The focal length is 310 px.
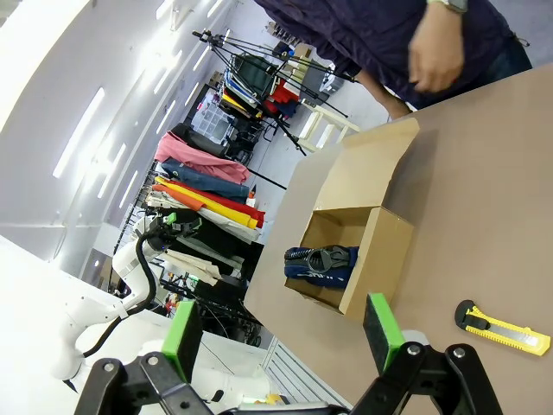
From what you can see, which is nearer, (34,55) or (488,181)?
(488,181)

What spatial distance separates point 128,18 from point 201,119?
9.531ft

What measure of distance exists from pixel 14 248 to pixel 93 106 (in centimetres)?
191.0

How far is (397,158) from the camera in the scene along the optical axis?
51.0cm

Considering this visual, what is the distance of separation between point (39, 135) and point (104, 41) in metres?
1.059

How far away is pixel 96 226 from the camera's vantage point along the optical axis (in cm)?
516.0

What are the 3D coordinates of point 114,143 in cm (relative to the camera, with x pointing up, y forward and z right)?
(104.4, 419.1, -243.6)

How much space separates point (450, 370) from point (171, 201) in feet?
6.599

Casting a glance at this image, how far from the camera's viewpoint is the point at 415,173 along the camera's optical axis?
0.559 metres

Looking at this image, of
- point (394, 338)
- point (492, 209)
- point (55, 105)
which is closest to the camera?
point (394, 338)

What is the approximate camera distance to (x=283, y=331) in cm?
76.1

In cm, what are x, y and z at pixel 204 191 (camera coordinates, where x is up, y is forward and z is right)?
(14.8, 204.4, -48.5)

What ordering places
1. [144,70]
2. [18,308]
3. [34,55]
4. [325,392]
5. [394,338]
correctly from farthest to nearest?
[144,70]
[34,55]
[18,308]
[325,392]
[394,338]

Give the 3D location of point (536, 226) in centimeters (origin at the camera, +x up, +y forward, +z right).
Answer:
(-1.5, 29.2, 31.7)

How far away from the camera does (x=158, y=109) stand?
486.7 cm

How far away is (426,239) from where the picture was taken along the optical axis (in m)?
0.468

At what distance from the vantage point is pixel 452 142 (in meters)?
0.491

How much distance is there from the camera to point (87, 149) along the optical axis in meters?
3.321

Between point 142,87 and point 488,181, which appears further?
point 142,87

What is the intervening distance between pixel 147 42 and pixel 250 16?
293.8 cm

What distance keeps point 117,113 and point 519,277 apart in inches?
175.59

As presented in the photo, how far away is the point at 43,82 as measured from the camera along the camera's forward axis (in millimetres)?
1707

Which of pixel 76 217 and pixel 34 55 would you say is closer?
pixel 34 55
